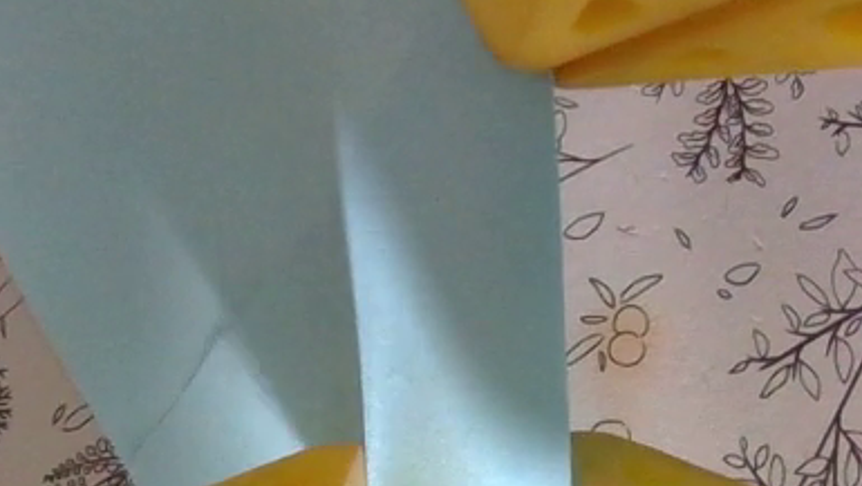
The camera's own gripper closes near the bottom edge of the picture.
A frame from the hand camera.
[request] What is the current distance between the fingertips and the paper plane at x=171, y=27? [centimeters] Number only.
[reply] 8.5
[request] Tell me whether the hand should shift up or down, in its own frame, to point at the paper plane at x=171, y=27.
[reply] up
